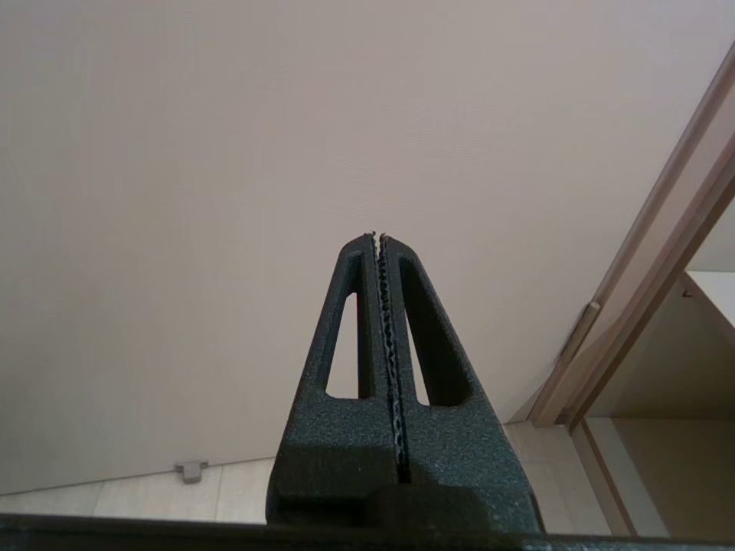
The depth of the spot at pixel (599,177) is 50.8 cm.
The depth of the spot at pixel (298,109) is 37.6 cm.
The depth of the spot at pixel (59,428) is 57.4 cm.
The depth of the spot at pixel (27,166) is 34.9 cm.
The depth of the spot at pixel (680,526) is 74.4 cm.
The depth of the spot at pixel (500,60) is 39.2 cm.
